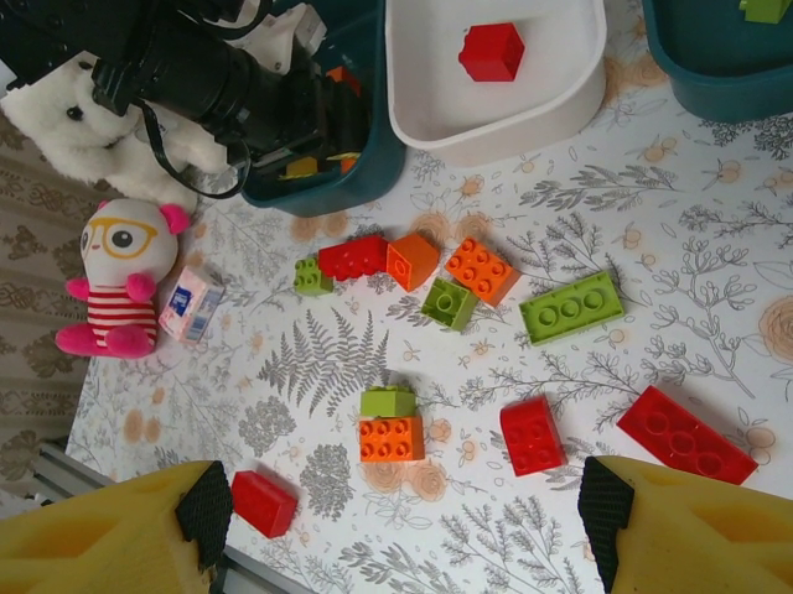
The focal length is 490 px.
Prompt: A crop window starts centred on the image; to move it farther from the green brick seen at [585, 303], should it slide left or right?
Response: Left

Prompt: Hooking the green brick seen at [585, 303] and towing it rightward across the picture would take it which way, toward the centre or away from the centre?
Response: Away from the centre

